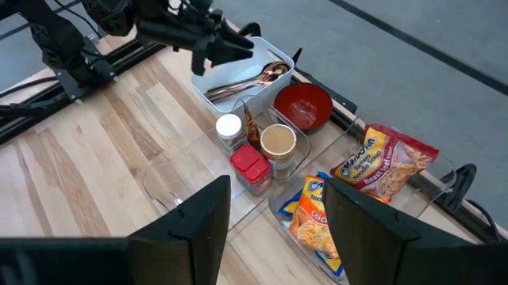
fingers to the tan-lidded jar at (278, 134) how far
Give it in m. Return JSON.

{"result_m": 0.323}

